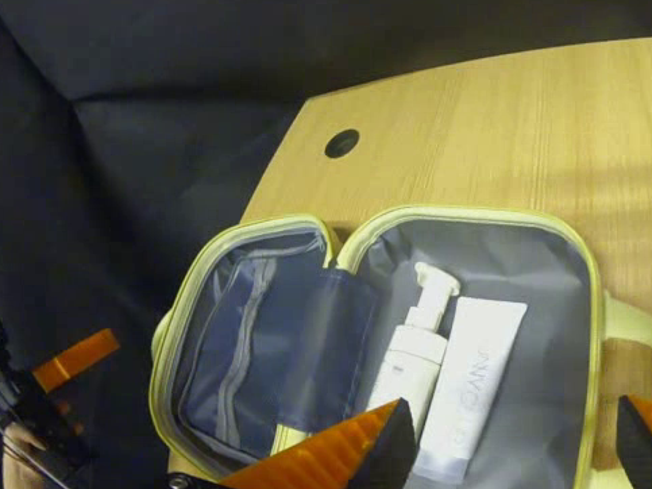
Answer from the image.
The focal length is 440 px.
sensor-to-spot at pixel (428, 282) distance ... 36 cm.
the spot at pixel (203, 454) behind the spot at pixel (346, 474) (depth) ... 28 cm.
the spot at pixel (215, 74) depth (from camera) ... 53 cm.
the spot at pixel (176, 7) distance to camera ... 40 cm.
the spot at pixel (562, 315) distance to camera ... 28 cm.
